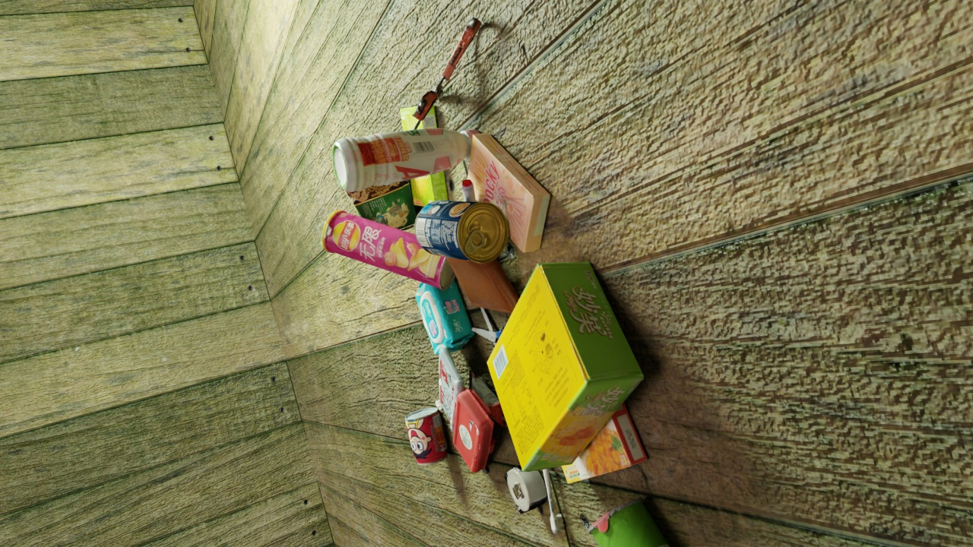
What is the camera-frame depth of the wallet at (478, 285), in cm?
96.9
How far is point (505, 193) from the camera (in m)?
0.873
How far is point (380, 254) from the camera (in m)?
1.053
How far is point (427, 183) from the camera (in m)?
1.077
